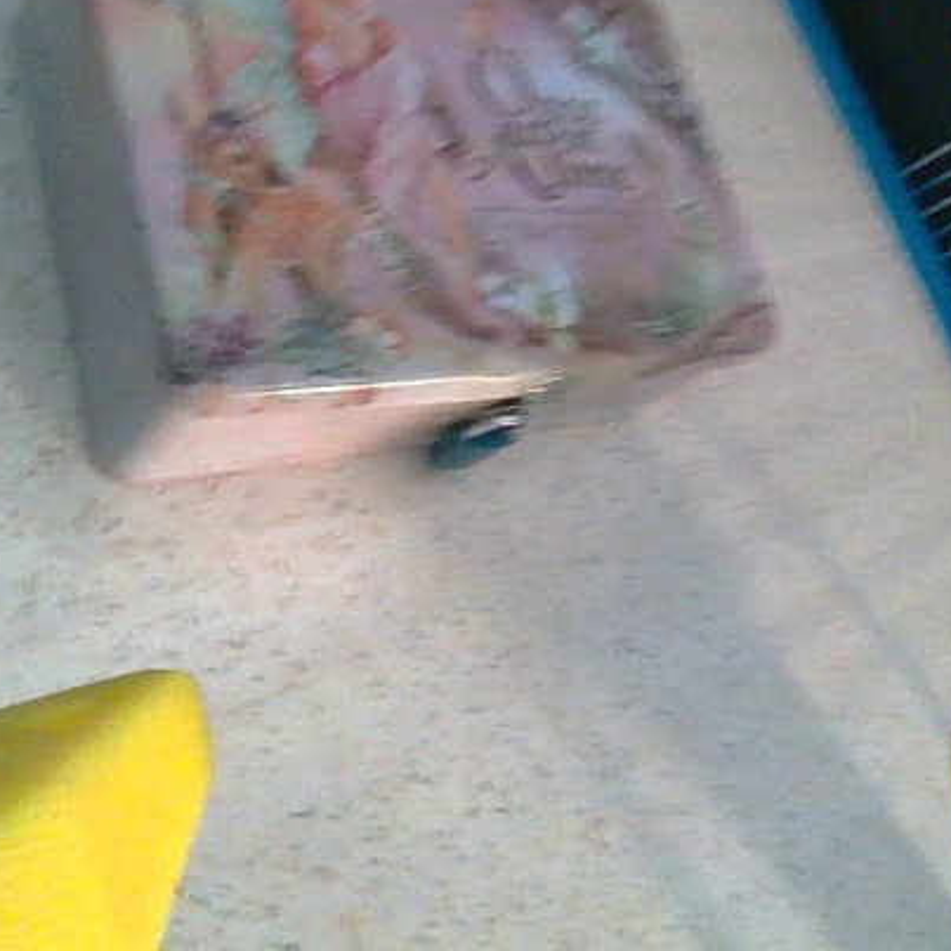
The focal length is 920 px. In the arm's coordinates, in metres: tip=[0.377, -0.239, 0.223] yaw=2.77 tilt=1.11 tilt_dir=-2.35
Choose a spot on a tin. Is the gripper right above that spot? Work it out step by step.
Tin: at (402, 223)
Where the gripper would land: (85, 808)
Error right in the image ≈ 0.032 m
Error up in the image ≈ 0.157 m
Image right, in the arm's axes = (cos(yaw), sin(yaw)) = (cos(2.77), sin(2.77)) = (-0.932, 0.363)
Image up, in the arm's axes = (-sin(yaw), cos(yaw)) = (-0.363, -0.932)
Move = error right × image right + error up × image up = 0.032 × (-0.932, 0.363) + 0.157 × (-0.363, -0.932) = (-0.087, -0.135) m
Goal = tip + move = (0.377, -0.239) + (-0.087, -0.135) = (0.290, -0.374) m
Distance to move = √((-0.087)² + (-0.135)²) = 0.161 m
Lined up (within 0.02 m)? 0.161 ≥ 0.02, so no
